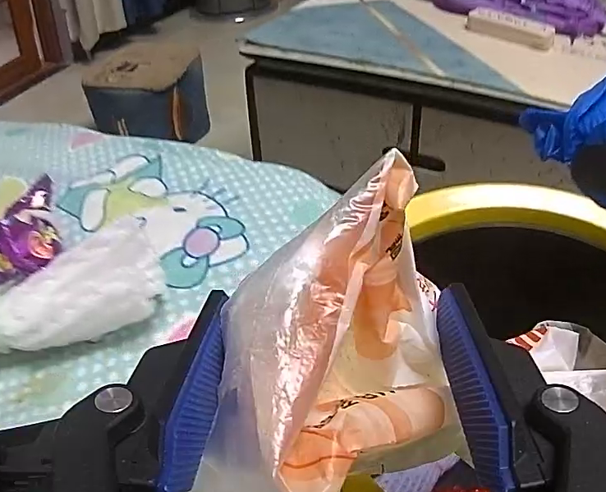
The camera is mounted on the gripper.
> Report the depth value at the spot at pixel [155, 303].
19.5 cm
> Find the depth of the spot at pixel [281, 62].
77.6 cm
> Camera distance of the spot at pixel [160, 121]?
121.6 cm
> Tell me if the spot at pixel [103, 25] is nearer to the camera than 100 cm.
No
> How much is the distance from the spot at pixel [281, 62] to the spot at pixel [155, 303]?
66.3 cm
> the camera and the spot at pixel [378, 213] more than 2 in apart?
Yes
